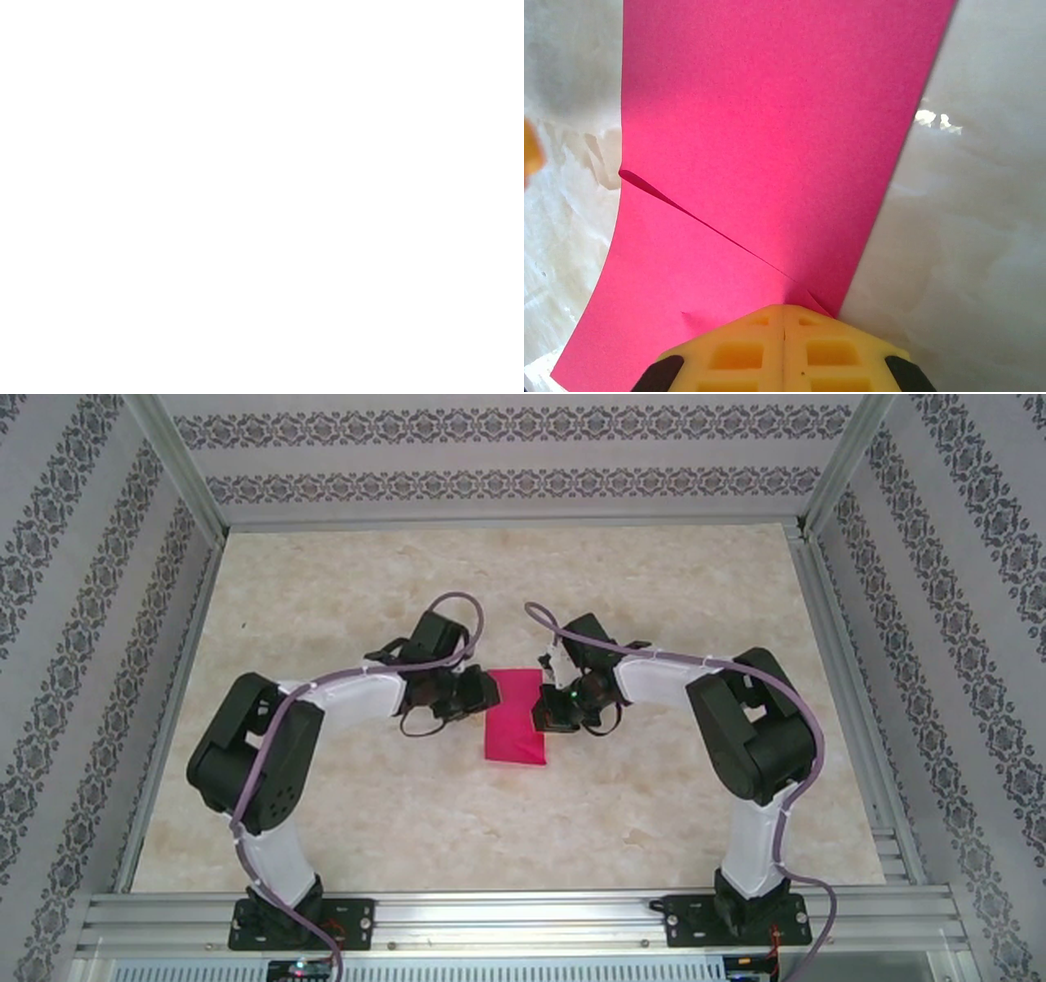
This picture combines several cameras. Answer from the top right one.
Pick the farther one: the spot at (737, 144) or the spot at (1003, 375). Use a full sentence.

Between the spot at (737, 144) and the spot at (1003, 375), the more distant from the lens is the spot at (737, 144).

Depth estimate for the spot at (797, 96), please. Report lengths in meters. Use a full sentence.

From the lens, the spot at (797, 96) is about 0.074 m away.

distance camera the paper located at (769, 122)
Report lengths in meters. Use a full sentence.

The paper located at (769, 122) appears at a camera distance of 0.080 m.

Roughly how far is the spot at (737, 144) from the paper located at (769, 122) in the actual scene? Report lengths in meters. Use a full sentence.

A string stretched from the spot at (737, 144) to the paper located at (769, 122) would measure 0.012 m.

